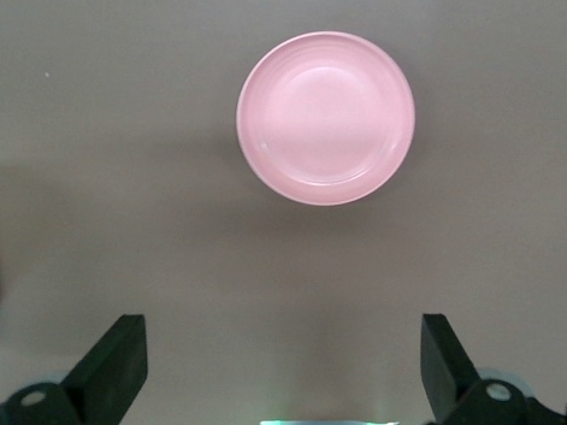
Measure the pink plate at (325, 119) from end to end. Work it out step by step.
Actual size ≈ 20.0 cm
Edge pixels: (236, 118), (414, 118)
Apparent size = 414 − 236 = 178 px
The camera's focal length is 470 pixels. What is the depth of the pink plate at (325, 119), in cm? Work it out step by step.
Distance from the camera = focal length × actual size ÷ apparent size = 470 × 20.0 ÷ 178 = 52.8 cm
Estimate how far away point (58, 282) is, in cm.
58.4
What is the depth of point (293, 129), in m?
0.544
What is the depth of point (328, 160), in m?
0.554
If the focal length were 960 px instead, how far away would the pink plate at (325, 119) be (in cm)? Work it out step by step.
Distance from the camera = focal length × actual size ÷ apparent size = 960 × 20.0 ÷ 178 = 107.9 cm
